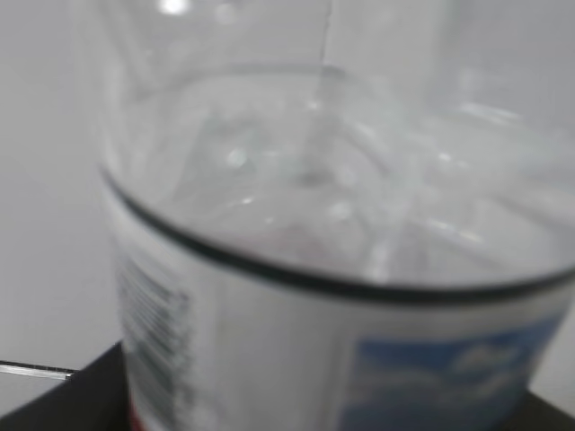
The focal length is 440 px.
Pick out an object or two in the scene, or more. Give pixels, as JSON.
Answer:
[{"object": "bottle", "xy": [332, 270]}]

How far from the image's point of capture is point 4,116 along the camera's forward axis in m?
0.263

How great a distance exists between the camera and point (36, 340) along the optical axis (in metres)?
0.304
